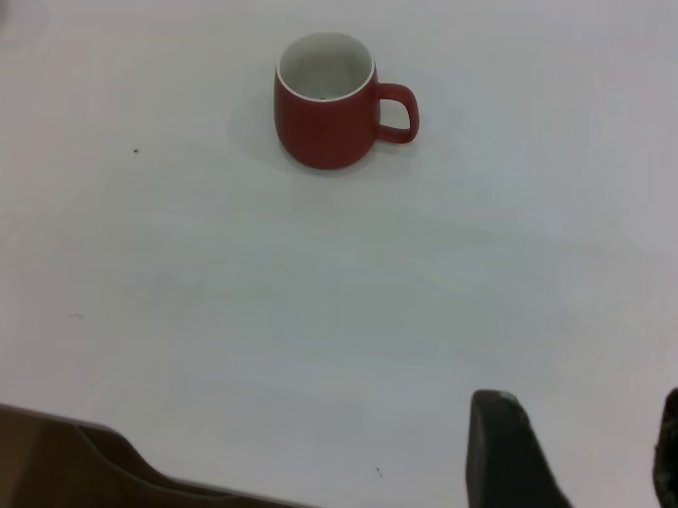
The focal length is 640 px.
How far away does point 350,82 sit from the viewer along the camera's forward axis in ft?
1.850

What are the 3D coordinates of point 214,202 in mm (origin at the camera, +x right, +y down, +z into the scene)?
(-104, -50, 563)

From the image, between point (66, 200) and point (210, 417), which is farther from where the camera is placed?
point (66, 200)

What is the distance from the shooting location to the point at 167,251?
0.541 m

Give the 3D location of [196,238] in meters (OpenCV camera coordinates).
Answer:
(-0.116, -0.018, 0.546)

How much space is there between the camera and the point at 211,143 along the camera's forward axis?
59.5 centimetres

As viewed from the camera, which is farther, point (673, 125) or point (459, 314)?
point (673, 125)

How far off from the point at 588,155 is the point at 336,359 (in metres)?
0.293

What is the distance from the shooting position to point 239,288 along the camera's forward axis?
0.522 metres

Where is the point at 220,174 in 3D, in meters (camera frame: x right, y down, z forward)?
(-0.101, -0.077, 0.578)

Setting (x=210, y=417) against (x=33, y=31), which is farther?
(x=33, y=31)

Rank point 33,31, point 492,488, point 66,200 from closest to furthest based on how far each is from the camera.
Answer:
point 492,488 < point 66,200 < point 33,31

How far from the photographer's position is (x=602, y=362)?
1.584 feet

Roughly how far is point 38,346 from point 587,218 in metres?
0.454

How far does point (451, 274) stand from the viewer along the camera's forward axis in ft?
1.713

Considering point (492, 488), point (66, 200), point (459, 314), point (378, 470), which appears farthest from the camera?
point (66, 200)

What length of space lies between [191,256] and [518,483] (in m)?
0.472

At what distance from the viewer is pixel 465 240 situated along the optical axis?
1.762ft

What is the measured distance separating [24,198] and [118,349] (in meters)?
0.177

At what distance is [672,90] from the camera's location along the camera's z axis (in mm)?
608

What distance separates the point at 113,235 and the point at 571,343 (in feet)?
1.248

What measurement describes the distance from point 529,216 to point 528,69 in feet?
0.555

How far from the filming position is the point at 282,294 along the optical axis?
0.518 m
